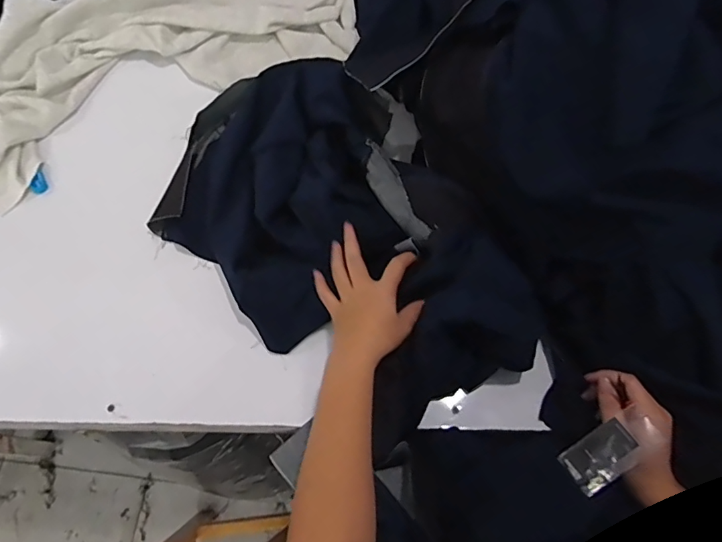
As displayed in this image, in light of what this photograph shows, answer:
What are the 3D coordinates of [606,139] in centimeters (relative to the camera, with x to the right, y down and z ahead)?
(21.8, -11.7, 42.3)

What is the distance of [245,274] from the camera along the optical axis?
0.562 metres

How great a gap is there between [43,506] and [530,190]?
1.315 meters

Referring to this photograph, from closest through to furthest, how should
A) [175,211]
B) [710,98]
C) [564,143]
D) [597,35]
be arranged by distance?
[710,98] → [597,35] → [564,143] → [175,211]

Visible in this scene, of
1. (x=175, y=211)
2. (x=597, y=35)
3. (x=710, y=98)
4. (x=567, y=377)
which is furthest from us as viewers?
(x=175, y=211)

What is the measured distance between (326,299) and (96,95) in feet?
1.641

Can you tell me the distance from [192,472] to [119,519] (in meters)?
0.310

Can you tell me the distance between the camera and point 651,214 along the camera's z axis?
1.415ft

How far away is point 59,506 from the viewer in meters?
1.140

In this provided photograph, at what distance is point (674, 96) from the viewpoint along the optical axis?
37.5 centimetres

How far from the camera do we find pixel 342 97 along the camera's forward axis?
0.599m

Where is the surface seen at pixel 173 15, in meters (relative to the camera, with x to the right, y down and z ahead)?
(-0.292, -0.398, 0.740)

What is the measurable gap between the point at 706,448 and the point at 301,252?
0.471m

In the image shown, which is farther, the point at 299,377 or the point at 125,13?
the point at 125,13

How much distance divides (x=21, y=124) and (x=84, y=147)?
94mm

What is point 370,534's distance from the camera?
38.6cm

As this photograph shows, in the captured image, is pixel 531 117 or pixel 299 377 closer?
pixel 531 117

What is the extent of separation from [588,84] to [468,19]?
166 millimetres

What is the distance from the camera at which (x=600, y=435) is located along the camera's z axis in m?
0.471

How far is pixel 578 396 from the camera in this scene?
20.67 inches

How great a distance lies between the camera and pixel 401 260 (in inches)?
21.31

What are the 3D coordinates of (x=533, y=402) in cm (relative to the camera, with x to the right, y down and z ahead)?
(19.5, 14.8, 53.8)

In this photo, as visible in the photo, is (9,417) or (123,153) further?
(123,153)
